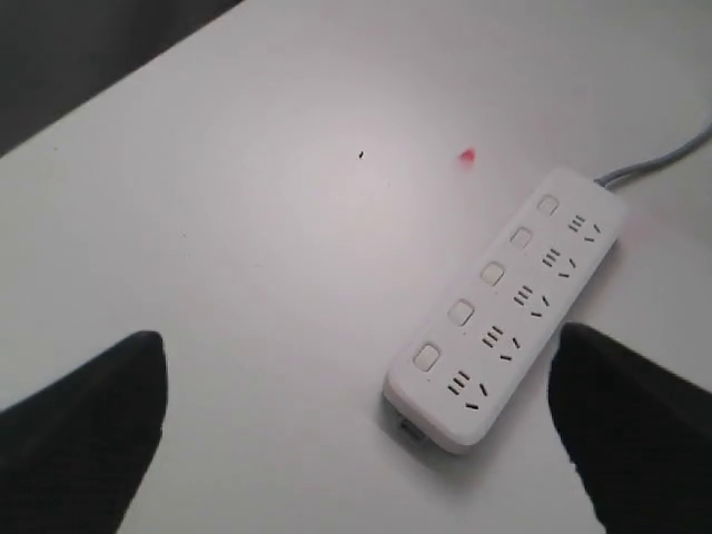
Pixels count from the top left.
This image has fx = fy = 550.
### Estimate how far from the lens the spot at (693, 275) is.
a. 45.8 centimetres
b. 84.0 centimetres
a.

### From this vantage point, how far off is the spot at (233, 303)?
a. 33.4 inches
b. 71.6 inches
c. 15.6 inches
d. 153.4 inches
c.

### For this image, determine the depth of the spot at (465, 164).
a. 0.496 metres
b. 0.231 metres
a.

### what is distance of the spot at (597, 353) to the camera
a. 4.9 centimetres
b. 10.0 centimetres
b.

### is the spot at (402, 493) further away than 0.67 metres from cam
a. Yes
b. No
b.

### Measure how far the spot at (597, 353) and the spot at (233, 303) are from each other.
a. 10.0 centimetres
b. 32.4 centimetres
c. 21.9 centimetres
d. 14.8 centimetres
b.

